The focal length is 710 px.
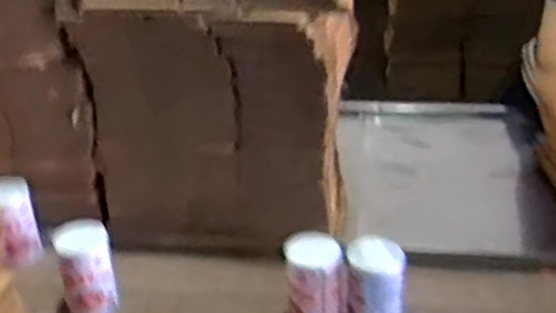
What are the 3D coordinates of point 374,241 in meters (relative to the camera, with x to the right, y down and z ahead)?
(0.112, 0.099, 0.820)

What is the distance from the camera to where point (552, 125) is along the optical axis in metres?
0.875

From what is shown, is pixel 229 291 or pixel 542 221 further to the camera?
pixel 542 221

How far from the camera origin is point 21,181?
0.973 m

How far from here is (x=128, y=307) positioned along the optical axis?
0.893 m

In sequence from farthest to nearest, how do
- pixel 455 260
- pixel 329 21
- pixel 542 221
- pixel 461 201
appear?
pixel 461 201 → pixel 542 221 → pixel 455 260 → pixel 329 21

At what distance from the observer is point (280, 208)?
0.986 meters

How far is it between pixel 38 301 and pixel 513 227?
782mm

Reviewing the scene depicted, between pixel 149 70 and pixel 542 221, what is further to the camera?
pixel 542 221

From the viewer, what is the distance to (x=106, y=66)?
0.893 meters

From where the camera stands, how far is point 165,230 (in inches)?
40.50

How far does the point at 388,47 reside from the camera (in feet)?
9.323

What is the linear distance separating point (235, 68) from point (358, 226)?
39.4cm

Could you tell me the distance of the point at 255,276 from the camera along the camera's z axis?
920 millimetres

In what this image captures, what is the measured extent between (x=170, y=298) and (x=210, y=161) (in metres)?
0.192

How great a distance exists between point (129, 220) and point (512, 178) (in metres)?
0.666

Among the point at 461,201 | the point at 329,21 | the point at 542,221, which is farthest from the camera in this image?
the point at 461,201

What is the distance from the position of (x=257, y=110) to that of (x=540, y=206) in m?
0.516

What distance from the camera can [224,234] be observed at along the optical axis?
3.355 feet

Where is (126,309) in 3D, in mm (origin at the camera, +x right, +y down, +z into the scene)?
(-192, 194, 891)

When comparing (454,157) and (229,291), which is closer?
(229,291)

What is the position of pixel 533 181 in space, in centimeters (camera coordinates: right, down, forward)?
(41.6, 4.1, 115.5)

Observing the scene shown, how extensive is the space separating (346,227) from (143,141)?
0.360 meters
